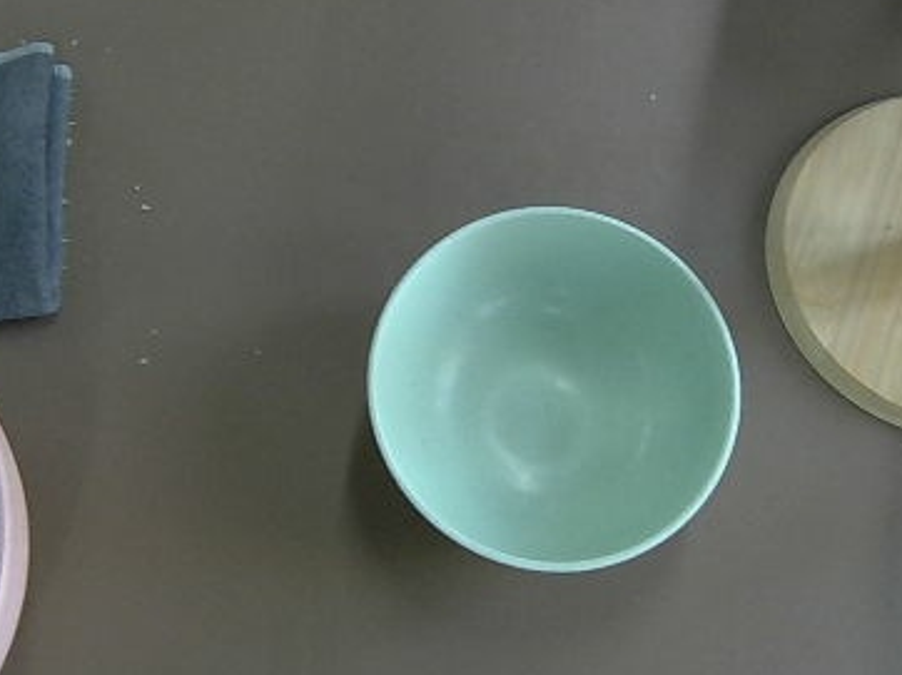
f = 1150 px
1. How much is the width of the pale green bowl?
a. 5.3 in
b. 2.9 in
a. 5.3 in
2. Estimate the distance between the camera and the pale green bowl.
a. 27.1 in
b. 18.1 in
b. 18.1 in
